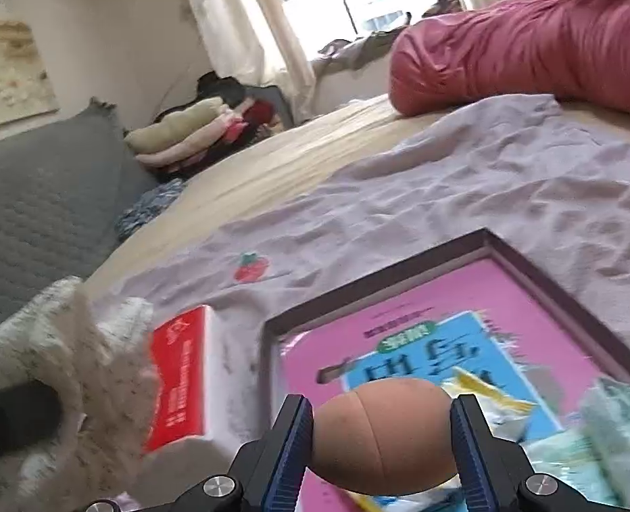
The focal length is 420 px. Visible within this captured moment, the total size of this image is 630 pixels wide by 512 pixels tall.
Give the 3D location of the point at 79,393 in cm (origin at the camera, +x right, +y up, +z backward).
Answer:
(-7.2, -3.8, -10.6)

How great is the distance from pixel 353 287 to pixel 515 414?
20.6cm

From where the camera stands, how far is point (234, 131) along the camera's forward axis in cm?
194.1

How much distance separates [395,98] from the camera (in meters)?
1.118

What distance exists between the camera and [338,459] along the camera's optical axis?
4.36 inches

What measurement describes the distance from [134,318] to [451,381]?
18.9 centimetres

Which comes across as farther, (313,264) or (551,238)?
(313,264)

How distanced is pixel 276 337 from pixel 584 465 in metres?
0.280

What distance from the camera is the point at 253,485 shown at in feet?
0.250

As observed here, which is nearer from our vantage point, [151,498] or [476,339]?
[151,498]

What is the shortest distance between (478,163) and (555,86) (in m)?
0.353

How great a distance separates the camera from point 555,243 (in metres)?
0.312

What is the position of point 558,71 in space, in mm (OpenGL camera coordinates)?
(459, 383, -667)

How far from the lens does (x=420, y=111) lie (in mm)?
1081

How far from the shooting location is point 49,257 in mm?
1068

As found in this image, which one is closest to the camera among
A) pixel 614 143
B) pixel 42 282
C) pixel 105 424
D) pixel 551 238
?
pixel 105 424

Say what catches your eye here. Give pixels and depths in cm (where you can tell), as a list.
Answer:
- pink book [447, 301]: 33.2 cm
- yellow-edged packet [487, 402]
- tray [591, 325]: 21.3 cm
- tan egg-shaped sponge [383, 437]: 10.7 cm

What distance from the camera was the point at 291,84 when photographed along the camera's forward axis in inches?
102.62
